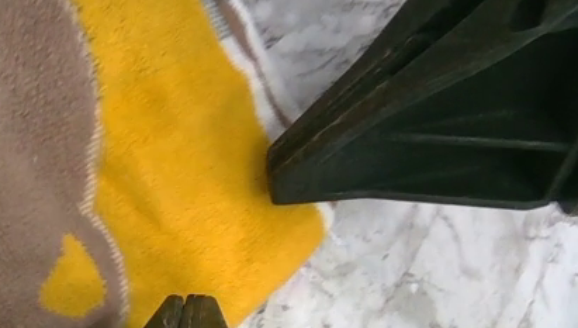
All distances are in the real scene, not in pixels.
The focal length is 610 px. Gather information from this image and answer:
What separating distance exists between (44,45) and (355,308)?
0.530 feet

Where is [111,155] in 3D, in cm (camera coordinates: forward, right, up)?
(15.6, -4.6, 0.2)

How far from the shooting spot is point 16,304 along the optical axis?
127 millimetres

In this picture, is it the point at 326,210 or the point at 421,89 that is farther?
the point at 326,210

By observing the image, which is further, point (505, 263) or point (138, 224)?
point (505, 263)

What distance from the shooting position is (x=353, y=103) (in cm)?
16.9

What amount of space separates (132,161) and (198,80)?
0.108ft

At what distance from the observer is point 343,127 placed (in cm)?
16.8

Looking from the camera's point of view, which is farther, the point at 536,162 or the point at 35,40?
the point at 536,162

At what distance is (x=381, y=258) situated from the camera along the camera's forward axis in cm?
26.7

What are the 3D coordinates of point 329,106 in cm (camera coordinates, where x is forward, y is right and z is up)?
(17.3, 1.1, 1.5)

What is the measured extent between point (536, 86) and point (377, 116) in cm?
4.4

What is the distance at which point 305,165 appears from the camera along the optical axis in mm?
174

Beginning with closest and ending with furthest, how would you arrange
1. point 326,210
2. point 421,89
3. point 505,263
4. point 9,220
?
point 9,220, point 421,89, point 326,210, point 505,263

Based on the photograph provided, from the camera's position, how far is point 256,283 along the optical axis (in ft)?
0.612

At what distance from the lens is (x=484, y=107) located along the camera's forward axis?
17.3 cm

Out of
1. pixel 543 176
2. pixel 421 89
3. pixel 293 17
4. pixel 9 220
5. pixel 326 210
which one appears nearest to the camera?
pixel 9 220

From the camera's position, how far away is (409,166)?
18.4cm

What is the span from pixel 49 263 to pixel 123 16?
6.9 centimetres

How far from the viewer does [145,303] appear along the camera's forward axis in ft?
0.527

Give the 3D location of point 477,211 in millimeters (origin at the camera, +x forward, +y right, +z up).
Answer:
(337, 99, -26)

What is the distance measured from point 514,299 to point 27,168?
0.997 ft
